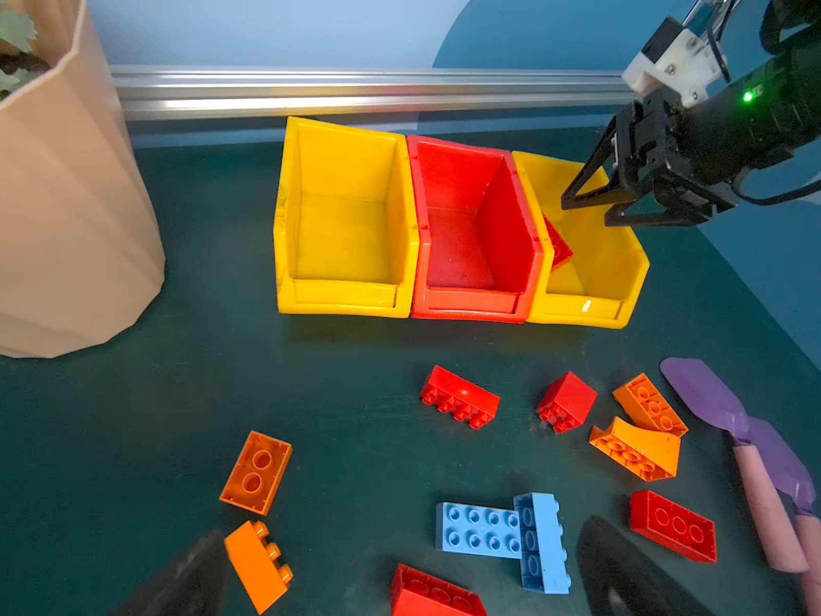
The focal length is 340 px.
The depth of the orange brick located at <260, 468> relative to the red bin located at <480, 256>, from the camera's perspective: closer.
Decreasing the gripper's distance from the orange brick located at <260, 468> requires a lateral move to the left.
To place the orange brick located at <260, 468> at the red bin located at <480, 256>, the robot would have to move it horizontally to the right in the image.
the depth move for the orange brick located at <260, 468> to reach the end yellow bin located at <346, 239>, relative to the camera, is farther
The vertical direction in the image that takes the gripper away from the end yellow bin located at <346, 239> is down.
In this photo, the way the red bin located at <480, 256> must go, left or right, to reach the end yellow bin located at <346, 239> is left.
